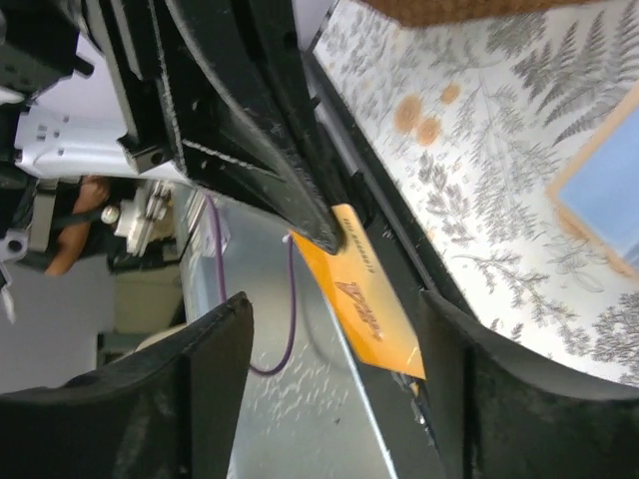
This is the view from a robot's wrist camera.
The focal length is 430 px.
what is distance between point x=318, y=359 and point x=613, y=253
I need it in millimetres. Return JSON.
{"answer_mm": 340}
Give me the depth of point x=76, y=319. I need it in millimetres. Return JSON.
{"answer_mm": 2037}
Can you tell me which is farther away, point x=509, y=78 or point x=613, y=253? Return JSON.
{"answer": "point x=509, y=78"}
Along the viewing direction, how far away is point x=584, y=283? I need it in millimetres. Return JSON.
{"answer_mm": 275}
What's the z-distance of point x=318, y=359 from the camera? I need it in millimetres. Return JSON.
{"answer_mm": 511}
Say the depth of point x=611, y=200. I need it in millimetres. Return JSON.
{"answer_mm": 260}
